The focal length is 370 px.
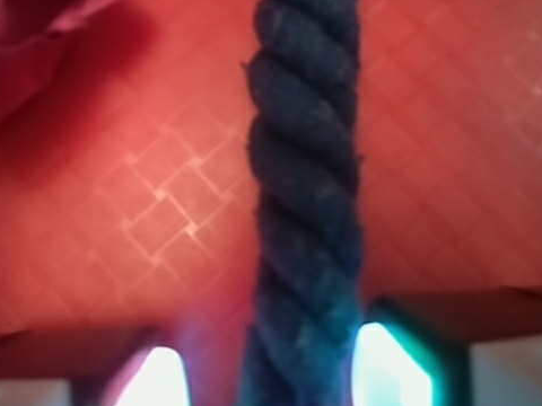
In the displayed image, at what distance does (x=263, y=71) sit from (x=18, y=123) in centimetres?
4.7

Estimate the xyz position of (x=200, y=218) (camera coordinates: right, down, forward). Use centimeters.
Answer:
(-1.3, 0.3, 6.7)

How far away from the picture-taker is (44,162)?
6.7 centimetres

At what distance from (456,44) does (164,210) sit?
64 millimetres

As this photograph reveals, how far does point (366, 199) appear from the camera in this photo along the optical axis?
2.71 inches

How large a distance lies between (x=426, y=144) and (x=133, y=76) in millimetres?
56

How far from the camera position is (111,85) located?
0.222ft

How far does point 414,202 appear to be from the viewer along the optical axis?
69 millimetres

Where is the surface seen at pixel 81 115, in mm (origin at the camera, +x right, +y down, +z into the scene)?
(-35, -16, 67)

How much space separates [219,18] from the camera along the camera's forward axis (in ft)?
0.225

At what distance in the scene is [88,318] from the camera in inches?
2.60

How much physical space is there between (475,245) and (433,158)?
0.060 feet

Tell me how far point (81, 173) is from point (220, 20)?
0.126 feet

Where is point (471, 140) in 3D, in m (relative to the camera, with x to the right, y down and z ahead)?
(0.038, -0.012, 0.070)

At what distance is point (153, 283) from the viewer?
6.7 centimetres

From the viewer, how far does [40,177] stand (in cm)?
6.6

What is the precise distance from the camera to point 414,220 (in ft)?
0.226
